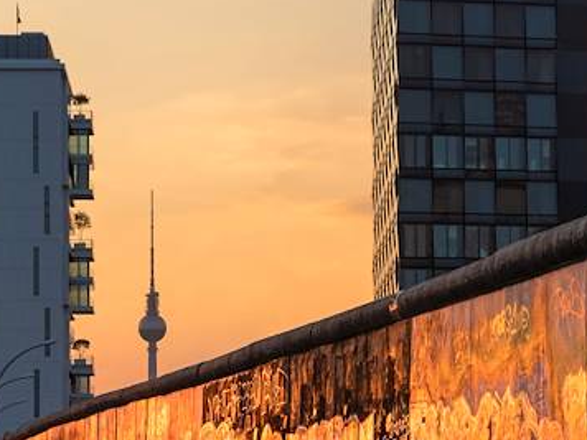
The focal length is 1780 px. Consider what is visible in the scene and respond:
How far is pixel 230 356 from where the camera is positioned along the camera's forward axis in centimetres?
2222

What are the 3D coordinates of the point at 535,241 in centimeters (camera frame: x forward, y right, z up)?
(1286, 175, -15)

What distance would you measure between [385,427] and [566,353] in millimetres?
4256

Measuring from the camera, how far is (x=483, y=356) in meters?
13.9

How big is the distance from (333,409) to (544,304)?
5.44 meters

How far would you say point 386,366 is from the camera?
16.3 meters

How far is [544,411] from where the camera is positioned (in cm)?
1256

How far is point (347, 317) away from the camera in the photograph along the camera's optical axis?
17.6 m

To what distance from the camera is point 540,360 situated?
12.7 m

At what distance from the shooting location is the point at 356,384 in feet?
56.3

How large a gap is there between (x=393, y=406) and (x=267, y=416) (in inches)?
172

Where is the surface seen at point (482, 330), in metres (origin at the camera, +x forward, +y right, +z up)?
(13.99, 1.49, -0.87)

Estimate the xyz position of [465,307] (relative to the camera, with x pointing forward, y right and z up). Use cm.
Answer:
(1442, 140, -71)

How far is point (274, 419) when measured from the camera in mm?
19965

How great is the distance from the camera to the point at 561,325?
1237 centimetres

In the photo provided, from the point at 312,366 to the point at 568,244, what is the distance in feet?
22.9
